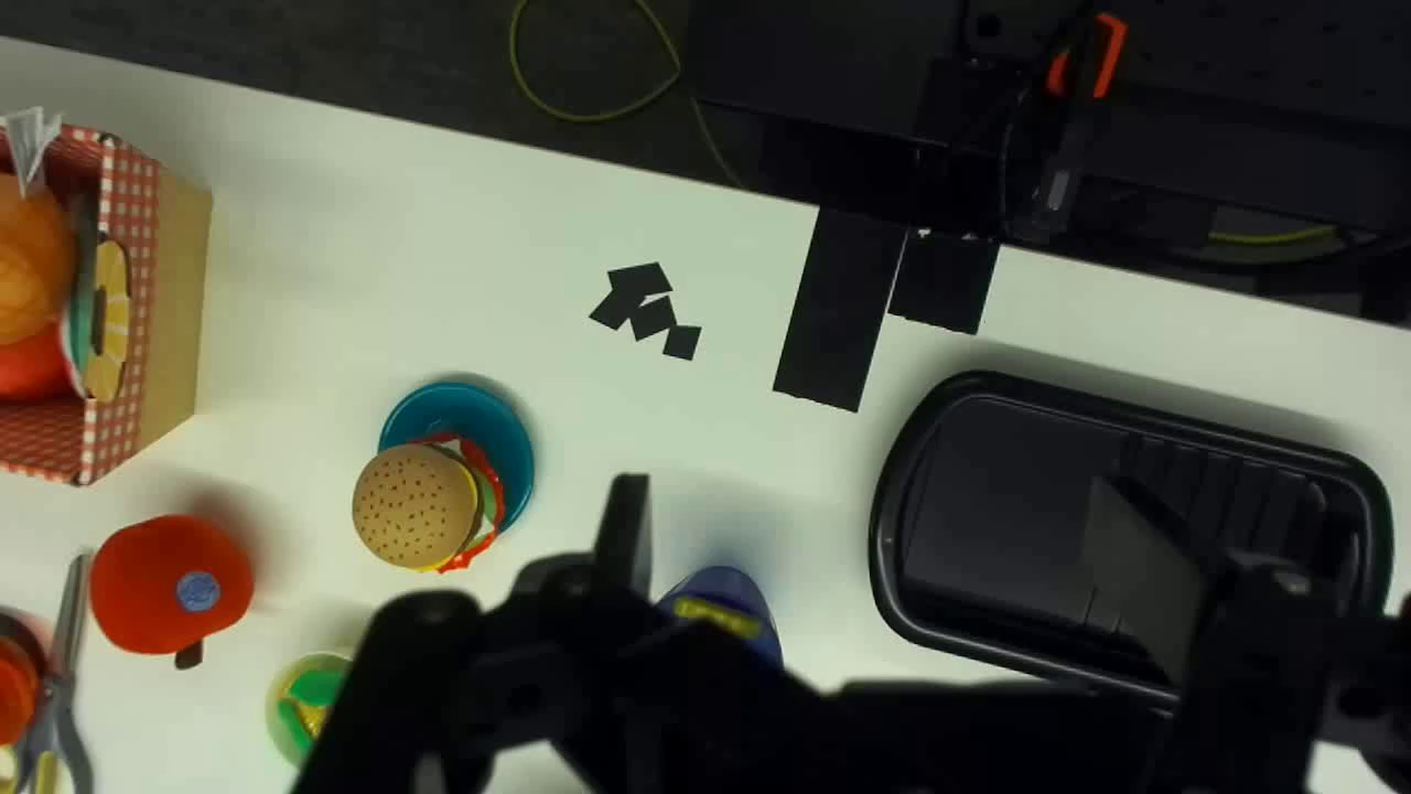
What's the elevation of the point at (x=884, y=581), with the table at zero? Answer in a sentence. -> The point at (x=884, y=581) is 1.9 centimetres above the table.
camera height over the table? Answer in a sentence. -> The lens's height over the table is 46.7 centimetres.
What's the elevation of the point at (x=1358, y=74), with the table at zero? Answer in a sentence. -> Relative to the table, the height of the point at (x=1358, y=74) is 1.6 centimetres.
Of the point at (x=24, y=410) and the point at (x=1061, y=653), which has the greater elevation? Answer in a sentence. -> Of the point at (x=24, y=410) and the point at (x=1061, y=653), the point at (x=24, y=410) is higher.
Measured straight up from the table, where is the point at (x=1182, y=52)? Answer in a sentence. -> Relative to the table, the height of the point at (x=1182, y=52) is 1.6 centimetres.
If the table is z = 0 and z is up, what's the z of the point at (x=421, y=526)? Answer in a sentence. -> Relative to the table, the height of the point at (x=421, y=526) is 6.8 centimetres.
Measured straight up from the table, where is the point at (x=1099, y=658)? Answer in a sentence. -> Relative to the table, the height of the point at (x=1099, y=658) is 1.8 centimetres.
